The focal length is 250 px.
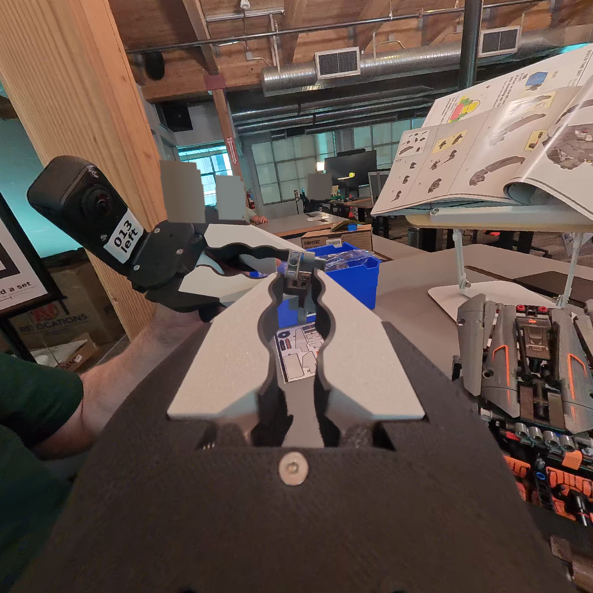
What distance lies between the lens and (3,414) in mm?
253

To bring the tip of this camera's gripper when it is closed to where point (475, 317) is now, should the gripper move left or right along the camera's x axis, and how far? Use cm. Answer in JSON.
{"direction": "right", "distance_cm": 18.4}

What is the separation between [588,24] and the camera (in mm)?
4158

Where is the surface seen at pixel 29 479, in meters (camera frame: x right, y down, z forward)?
(-0.242, 0.165, 0.225)

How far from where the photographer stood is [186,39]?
3.572 meters

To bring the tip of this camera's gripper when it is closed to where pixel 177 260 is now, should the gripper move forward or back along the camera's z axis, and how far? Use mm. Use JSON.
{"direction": "forward", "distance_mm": 59}

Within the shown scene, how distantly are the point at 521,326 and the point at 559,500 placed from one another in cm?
13.1

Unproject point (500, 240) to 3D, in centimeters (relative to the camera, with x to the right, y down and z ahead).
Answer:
(193.5, -53.4, 235.6)

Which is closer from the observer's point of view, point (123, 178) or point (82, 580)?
point (82, 580)

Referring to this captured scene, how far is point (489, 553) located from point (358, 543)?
0.068 ft

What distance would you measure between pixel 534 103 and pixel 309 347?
50.2 cm

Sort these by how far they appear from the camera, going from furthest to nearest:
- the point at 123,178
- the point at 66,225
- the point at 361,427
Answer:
the point at 123,178, the point at 66,225, the point at 361,427

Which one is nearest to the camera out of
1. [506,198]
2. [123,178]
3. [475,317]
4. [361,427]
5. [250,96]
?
[361,427]

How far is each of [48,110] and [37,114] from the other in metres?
0.021

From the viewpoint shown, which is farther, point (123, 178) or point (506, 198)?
point (123, 178)

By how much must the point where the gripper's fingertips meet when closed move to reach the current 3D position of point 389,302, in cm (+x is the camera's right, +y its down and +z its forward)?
(19.7, 2.7, 37.5)

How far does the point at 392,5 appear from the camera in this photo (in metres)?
3.271

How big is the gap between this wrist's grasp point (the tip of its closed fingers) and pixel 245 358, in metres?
0.083

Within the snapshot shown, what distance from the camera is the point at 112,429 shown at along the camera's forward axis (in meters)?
0.060

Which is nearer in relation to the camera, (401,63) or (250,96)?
(401,63)

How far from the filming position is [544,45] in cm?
415.9

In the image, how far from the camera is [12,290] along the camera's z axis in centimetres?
61.6

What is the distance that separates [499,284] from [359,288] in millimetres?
292

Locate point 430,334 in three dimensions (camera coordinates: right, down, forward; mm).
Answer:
(219, 61, 406)

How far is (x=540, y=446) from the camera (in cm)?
18.2

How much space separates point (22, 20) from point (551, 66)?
2.844 feet

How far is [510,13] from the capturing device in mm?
4123
